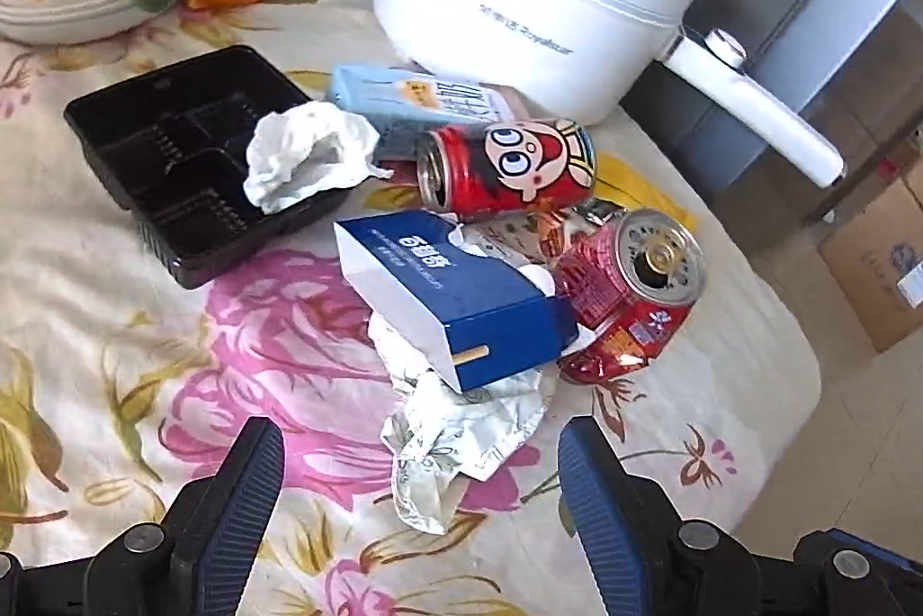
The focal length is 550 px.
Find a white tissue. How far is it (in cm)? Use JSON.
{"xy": [306, 155], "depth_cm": 23.3}
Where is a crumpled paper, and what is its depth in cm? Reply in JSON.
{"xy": [461, 436], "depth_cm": 18.6}
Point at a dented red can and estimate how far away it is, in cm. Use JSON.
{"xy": [630, 292], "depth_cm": 21.1}
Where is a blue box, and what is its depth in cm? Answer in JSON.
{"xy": [450, 299], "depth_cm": 18.8}
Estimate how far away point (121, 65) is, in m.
0.279
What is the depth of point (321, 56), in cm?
34.3
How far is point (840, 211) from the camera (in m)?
1.045
